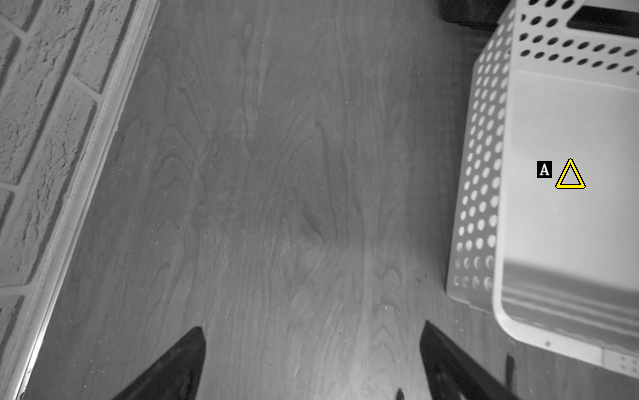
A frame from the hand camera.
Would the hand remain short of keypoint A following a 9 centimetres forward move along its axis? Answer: Yes
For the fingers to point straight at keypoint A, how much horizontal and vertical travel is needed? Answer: Right by 28.4 centimetres; up by 0.7 centimetres
